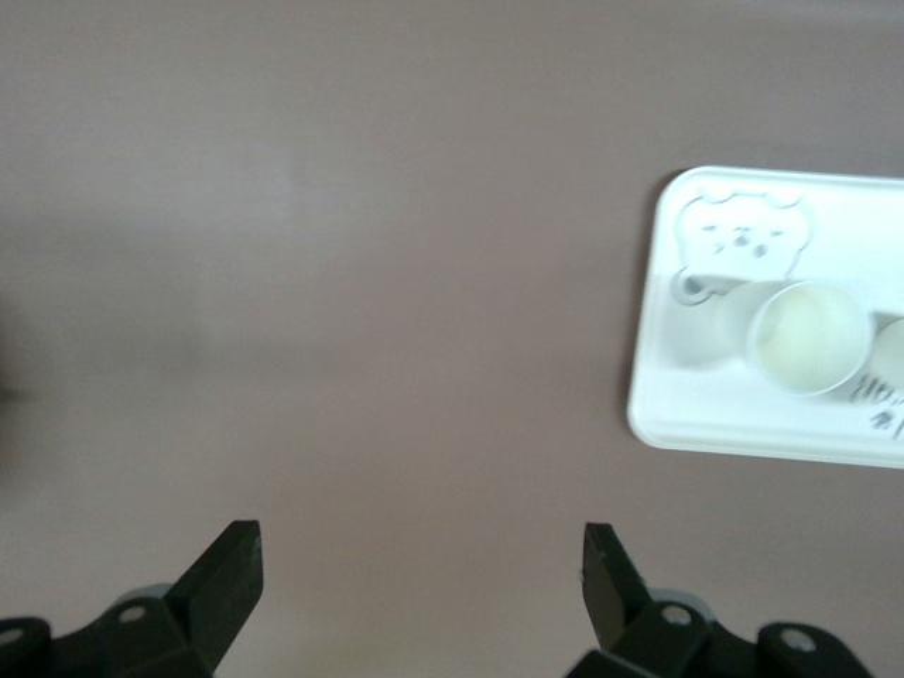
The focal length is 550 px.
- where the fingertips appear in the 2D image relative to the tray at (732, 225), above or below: below
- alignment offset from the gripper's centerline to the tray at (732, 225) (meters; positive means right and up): 0.22, 0.13
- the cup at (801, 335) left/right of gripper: right
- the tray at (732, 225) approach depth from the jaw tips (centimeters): 26
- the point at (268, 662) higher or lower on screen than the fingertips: lower
